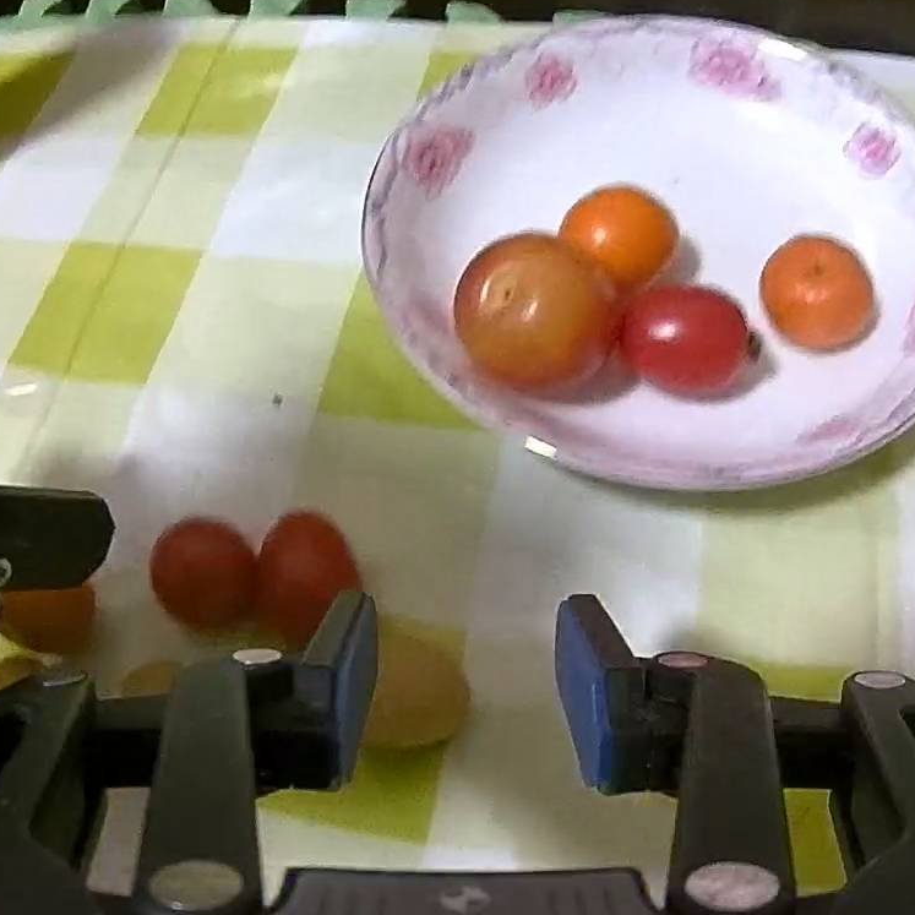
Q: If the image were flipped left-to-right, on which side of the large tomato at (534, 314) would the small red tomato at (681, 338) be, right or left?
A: Left
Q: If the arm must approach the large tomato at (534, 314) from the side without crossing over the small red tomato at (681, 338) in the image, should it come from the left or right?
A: Left
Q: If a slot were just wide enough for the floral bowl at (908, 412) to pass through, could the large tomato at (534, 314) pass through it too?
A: Yes
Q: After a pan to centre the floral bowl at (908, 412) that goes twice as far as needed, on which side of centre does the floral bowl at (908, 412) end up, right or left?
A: Left
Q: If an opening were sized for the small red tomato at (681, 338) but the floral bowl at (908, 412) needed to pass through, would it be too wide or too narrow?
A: Too narrow
